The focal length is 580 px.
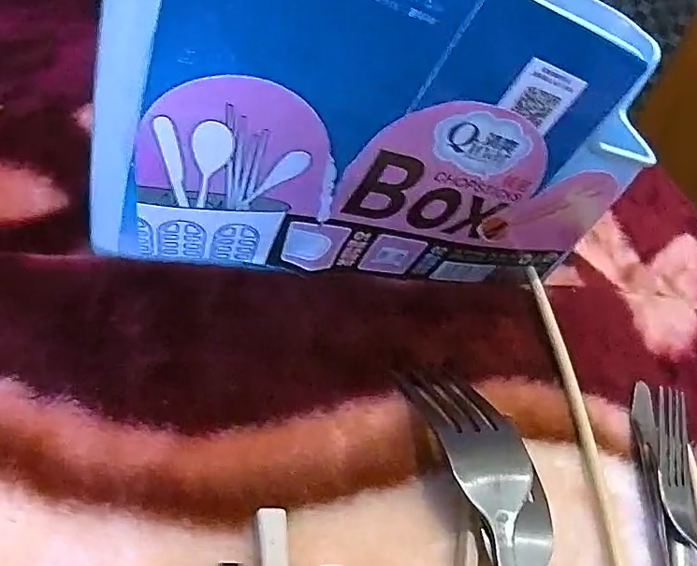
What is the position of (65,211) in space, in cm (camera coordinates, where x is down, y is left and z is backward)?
(-3.1, 10.1, -19.4)

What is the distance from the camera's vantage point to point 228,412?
14.0cm

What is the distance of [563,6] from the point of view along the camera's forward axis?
19.9 centimetres

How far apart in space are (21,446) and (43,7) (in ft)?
1.072

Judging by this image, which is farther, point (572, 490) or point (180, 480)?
point (572, 490)

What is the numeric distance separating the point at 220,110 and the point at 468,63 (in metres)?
0.061

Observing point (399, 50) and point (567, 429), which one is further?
point (567, 429)

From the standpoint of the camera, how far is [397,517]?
134 millimetres

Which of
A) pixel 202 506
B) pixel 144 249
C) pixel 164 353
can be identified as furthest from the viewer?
pixel 144 249

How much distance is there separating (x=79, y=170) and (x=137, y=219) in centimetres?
6.5

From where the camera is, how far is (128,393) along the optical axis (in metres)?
0.134

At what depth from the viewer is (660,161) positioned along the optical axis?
4.509 feet

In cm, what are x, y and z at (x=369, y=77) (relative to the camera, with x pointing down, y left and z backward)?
(-5.0, -0.6, -13.4)

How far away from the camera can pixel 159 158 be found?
145 millimetres

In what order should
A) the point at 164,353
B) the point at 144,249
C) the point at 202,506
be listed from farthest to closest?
1. the point at 144,249
2. the point at 164,353
3. the point at 202,506

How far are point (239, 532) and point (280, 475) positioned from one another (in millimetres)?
18

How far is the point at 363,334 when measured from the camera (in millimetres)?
175

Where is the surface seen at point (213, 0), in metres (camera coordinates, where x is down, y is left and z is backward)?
(-0.064, 0.027, -0.114)

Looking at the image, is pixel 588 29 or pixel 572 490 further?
pixel 572 490

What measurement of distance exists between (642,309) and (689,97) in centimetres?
134.8

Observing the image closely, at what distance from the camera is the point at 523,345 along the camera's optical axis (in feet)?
0.643

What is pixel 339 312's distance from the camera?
0.584ft

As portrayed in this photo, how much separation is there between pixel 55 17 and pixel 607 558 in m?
0.392
